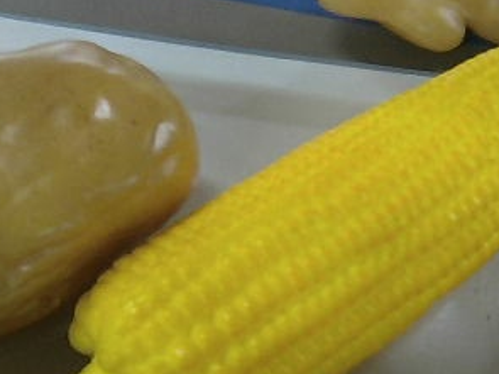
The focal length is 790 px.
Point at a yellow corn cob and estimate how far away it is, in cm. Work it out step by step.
Position in the image: (254, 302)
Endpoints: (259, 173), (376, 349)
Size in the image = √((376 − 259)² + (349 − 173)²) = 211 px
True size ≈ 4.7 cm
Distance from the camera = focal length × true size ÷ size in the image = 790 × 4.7 ÷ 211 = 17.6 cm
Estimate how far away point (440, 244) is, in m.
0.17
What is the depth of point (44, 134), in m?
0.17
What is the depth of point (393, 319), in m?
0.17
